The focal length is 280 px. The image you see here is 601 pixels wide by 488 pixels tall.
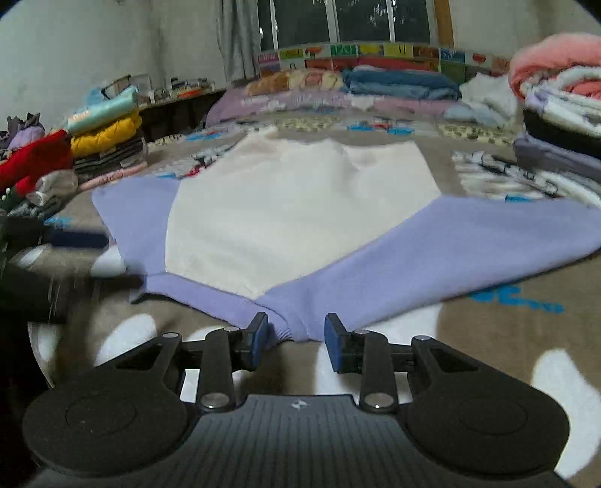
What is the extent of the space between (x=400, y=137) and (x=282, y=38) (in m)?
1.504

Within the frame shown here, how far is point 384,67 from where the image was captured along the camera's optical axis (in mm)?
1312

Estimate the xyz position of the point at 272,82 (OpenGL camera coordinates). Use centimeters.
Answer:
(-13.7, 93.3, -132.5)

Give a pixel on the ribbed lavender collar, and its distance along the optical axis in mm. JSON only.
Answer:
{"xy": [293, 330], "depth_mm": 154}

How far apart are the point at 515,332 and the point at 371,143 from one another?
18.61 inches

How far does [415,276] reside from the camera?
6.87 inches

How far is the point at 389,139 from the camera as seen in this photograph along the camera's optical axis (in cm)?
54.6

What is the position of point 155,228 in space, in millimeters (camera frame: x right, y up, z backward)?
(-150, 26, -270)

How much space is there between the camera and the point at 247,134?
77.5cm

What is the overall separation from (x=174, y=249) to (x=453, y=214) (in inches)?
10.05

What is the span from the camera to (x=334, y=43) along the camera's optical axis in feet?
4.476

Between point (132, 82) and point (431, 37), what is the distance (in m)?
2.107

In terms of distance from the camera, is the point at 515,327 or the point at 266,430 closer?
the point at 266,430

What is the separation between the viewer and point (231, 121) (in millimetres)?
1192

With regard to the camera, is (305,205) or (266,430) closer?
(266,430)

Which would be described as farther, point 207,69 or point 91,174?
point 207,69

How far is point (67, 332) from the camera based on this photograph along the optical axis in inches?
6.36

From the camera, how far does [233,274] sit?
0.200m

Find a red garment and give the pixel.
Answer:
(34, 158)
